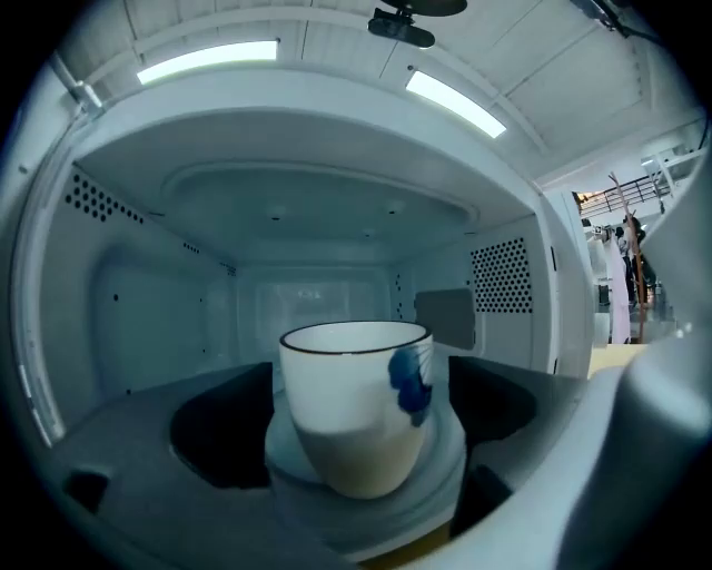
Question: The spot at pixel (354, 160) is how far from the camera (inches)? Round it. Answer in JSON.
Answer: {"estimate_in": 3}

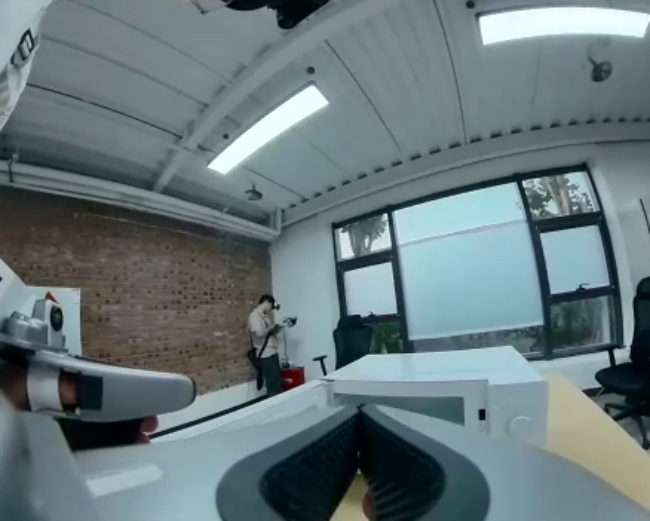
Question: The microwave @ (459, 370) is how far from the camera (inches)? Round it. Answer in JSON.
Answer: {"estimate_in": 14}

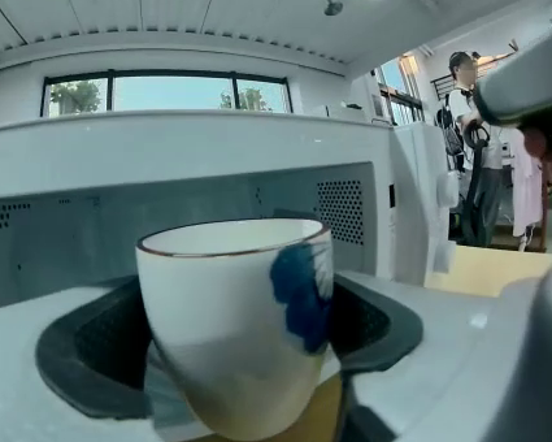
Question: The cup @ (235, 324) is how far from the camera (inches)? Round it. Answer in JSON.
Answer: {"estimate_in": 2}

